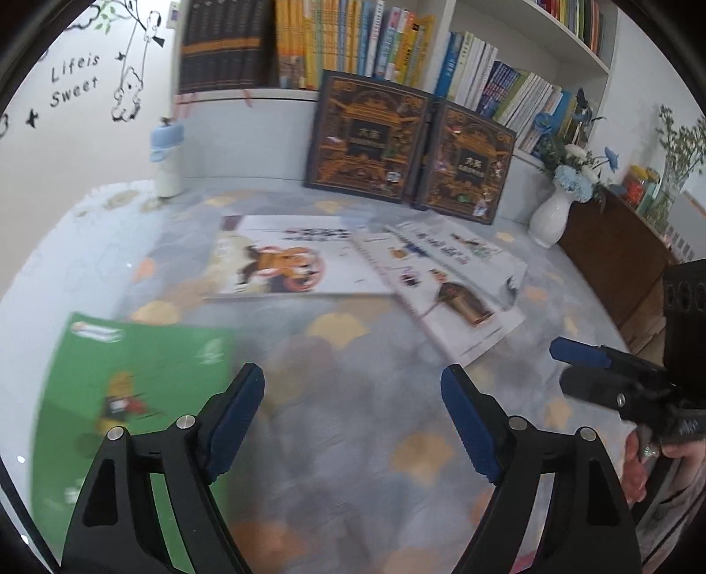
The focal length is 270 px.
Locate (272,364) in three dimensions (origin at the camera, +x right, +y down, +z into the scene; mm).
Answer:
(-67, 60, 220)

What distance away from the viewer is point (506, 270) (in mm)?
393

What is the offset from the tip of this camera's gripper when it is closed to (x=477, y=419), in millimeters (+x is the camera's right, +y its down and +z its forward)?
(42, 6, -55)

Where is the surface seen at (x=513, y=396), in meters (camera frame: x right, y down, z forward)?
(0.170, 0.106, 0.232)

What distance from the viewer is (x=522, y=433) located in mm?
63

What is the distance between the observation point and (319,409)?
0.201m

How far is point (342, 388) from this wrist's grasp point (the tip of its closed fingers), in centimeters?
9.7

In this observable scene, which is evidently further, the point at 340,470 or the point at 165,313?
the point at 165,313

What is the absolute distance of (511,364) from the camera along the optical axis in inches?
10.31

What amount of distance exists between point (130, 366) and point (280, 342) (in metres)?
0.134

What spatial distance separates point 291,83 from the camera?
39.7cm

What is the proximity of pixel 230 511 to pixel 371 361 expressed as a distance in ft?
0.577

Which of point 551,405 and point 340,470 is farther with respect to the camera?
point 551,405

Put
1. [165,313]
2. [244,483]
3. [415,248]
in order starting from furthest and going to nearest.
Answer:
[415,248] → [165,313] → [244,483]

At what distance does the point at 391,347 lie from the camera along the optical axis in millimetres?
256

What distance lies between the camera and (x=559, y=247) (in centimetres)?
58.2

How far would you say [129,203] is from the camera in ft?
1.217

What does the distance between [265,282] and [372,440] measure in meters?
0.187

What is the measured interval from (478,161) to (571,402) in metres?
0.456

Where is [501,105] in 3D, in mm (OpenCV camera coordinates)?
(350, -440, 444)

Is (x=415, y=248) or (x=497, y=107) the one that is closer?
(x=415, y=248)

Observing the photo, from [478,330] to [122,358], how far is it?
34.7cm

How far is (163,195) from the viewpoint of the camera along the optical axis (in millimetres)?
387

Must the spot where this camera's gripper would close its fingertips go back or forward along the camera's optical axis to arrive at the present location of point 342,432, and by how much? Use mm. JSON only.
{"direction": "forward", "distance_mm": 60}

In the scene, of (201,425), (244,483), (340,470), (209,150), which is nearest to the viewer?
(201,425)

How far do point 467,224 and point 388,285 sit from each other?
0.972ft

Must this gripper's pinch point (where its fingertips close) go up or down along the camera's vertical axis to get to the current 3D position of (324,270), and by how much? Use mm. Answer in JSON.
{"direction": "up", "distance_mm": 62}
